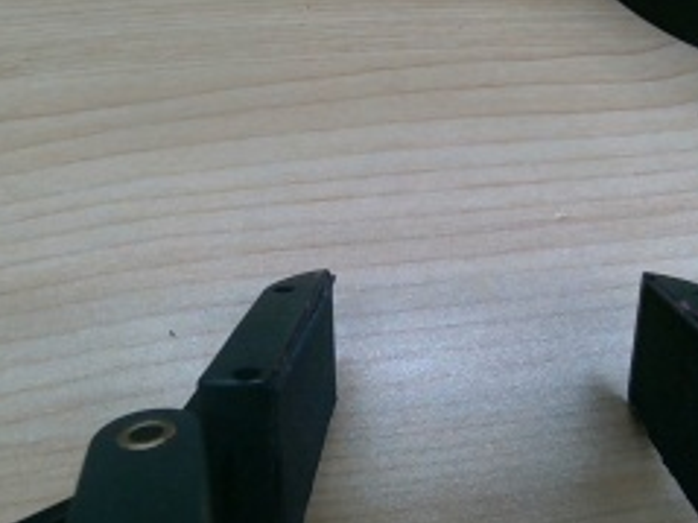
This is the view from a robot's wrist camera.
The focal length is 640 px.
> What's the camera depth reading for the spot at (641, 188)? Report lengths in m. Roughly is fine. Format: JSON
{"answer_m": 0.13}
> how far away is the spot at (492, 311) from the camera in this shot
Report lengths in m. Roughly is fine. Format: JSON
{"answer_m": 0.12}
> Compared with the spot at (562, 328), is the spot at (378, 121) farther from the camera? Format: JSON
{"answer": true}
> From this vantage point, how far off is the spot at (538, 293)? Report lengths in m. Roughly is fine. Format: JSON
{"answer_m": 0.12}
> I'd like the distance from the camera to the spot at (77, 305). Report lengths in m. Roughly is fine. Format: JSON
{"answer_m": 0.12}
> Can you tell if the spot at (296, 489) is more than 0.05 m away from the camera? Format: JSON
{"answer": true}
